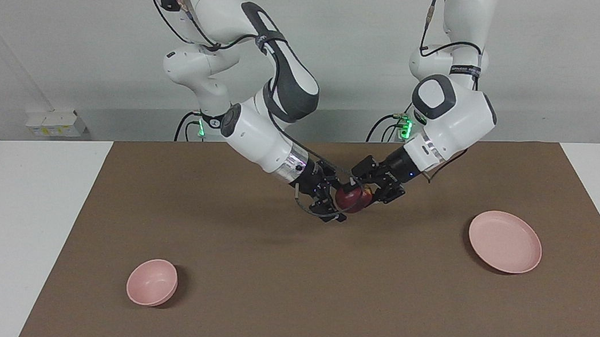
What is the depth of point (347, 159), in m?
1.197
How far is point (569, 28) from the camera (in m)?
1.589
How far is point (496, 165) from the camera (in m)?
1.178
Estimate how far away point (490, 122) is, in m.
0.679
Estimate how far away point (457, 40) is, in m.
0.807
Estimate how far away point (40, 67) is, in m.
1.683
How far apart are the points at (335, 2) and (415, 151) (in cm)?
110.0
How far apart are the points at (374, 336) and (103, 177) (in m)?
0.966
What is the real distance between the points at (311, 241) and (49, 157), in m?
0.939
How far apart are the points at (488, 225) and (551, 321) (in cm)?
29.1
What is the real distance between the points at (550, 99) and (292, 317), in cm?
188.2
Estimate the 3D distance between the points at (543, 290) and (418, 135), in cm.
57.3
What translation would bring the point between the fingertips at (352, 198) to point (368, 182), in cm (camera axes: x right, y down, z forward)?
2.9, -3.5, -5.6
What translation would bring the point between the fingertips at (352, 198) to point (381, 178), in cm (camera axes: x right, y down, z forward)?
5.6, -4.2, -6.3
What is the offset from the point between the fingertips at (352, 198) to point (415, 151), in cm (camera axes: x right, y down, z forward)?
10.6, -8.7, -16.0
